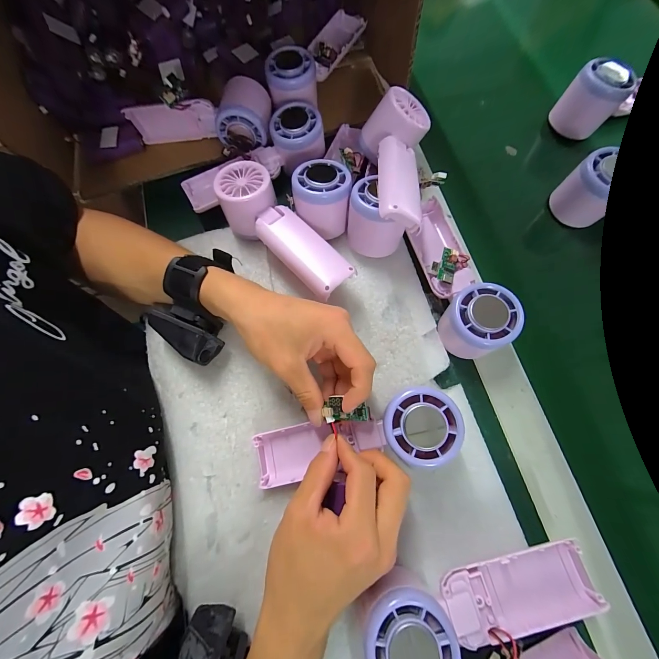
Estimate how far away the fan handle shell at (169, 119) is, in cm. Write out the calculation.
Opposite edges: (127, 120), (216, 109)
Actual size ≈ 10.6 cm
Size in pixels = √((216 - 127)² + (120 - 109)²) = 90 px
Focal length ≈ 300 px
Depth = focal length · actual size / size in pixels = 300 · 10.6 / 90 = 35.3 cm
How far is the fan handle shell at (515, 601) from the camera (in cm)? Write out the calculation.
Opposite edges: (448, 614), (588, 575)
Actual size ≈ 10.5 cm
Size in pixels = √((588 - 448)² + (614 - 575)²) = 145 px
Depth = focal length · actual size / size in pixels = 300 · 10.5 / 145 = 21.7 cm
